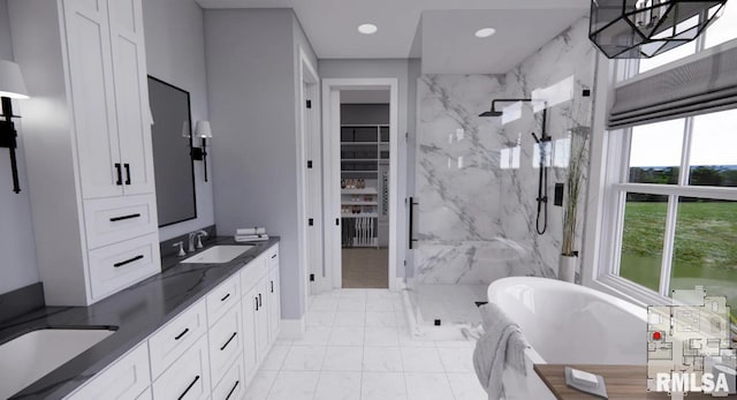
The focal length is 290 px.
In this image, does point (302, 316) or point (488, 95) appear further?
point (488, 95)

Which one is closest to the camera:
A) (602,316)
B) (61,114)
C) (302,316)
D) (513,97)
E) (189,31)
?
(61,114)

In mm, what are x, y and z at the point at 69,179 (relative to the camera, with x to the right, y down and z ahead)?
(-1269, -88, 1238)

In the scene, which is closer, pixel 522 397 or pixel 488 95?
pixel 522 397

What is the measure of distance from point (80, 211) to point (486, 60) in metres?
3.44

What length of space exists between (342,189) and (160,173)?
12.6ft

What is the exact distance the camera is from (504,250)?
11.3 feet

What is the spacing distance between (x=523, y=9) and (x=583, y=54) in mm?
590

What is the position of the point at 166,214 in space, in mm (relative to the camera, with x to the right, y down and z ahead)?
(-1398, 104, 2018)

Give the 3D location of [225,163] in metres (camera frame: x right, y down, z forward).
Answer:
(-1.26, -0.32, 2.57)

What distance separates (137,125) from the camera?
1577mm

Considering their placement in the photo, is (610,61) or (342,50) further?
(342,50)

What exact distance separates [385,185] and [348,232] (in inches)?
47.0

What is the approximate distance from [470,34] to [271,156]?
83.1 inches

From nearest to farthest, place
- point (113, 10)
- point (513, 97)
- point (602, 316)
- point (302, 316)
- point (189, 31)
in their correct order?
point (113, 10), point (602, 316), point (189, 31), point (302, 316), point (513, 97)

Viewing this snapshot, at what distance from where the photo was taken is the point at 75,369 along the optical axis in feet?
2.81

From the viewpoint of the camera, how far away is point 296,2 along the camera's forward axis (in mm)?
2340

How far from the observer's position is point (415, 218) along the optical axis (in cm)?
320

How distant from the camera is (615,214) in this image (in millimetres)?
2098

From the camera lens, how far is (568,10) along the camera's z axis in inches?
91.0

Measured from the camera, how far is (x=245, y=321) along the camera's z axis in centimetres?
197

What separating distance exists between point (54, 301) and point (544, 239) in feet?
11.4

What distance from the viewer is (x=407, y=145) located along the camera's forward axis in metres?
3.54
